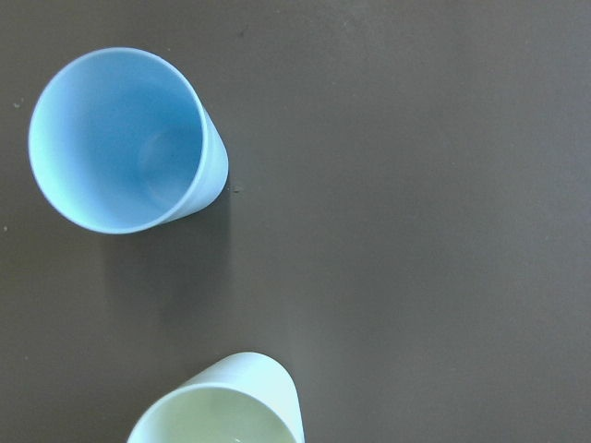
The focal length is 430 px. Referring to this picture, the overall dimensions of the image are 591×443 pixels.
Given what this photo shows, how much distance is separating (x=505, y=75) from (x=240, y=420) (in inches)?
9.94

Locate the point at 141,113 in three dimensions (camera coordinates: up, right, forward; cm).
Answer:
(5.8, -8.5, 23.4)

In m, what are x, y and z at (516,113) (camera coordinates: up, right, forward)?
(0.061, 0.127, 0.245)

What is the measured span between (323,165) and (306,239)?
0.04m

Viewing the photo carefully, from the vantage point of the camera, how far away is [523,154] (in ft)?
0.80

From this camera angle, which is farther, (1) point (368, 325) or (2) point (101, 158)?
(1) point (368, 325)

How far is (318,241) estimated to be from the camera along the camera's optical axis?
0.825ft

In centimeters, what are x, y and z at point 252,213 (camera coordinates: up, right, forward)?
(0.4, -2.6, 25.5)

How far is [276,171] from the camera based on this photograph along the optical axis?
0.834 feet

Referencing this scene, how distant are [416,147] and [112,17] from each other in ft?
0.67

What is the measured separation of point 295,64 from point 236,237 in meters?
0.11

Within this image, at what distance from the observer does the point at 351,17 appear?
25.3 centimetres

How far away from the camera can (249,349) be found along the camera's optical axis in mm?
253

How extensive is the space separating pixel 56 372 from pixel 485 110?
300 millimetres

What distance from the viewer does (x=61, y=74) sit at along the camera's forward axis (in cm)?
17.8

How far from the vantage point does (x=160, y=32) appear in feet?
0.86

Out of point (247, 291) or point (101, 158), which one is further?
point (247, 291)

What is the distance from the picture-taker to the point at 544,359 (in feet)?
0.79

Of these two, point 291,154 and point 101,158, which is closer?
point 101,158

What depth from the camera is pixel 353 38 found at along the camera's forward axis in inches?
9.95

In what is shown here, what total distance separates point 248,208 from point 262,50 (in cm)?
9.5
